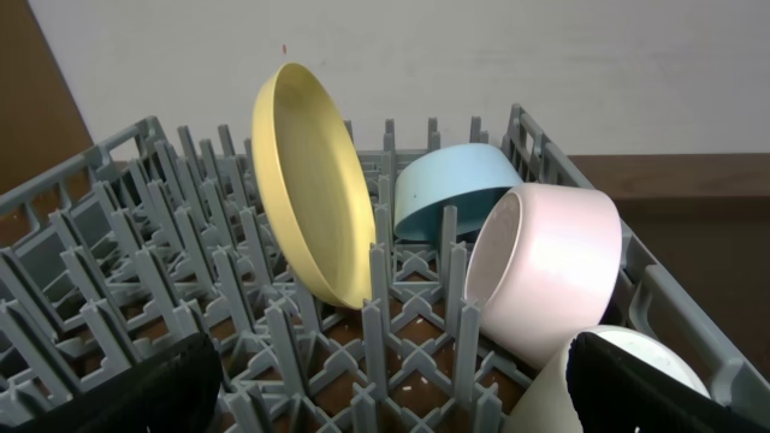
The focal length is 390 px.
What is the distance between the camera and the yellow plate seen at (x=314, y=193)? Roughly is fine.
Answer:
32 cm
Follow the gripper's pointing line: does it get within 4 cm of the yellow plate?
Answer:
no
Tell me the along-axis distance from the gripper's tips to the light-blue bowl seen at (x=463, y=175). Roughly is fine.
Answer:
21 cm
Gripper pointing at the light-blue bowl with under 3 cm of offset from its axis?
Answer:
no
